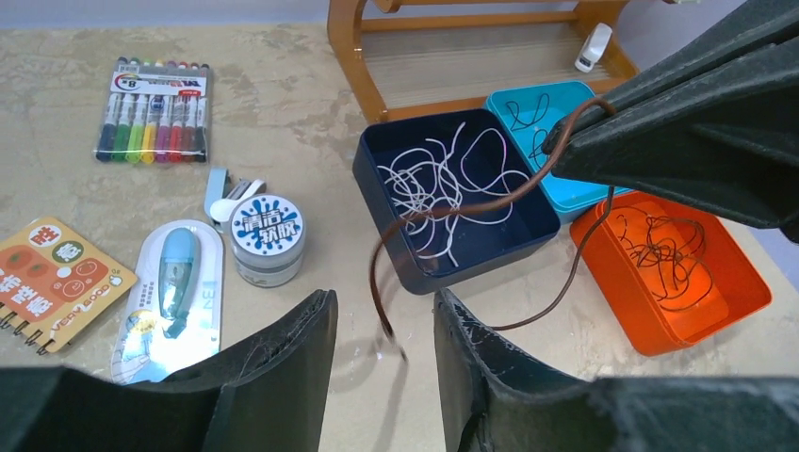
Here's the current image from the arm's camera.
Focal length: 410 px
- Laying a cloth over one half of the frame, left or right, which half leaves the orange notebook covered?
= left
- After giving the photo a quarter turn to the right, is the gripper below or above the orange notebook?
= below
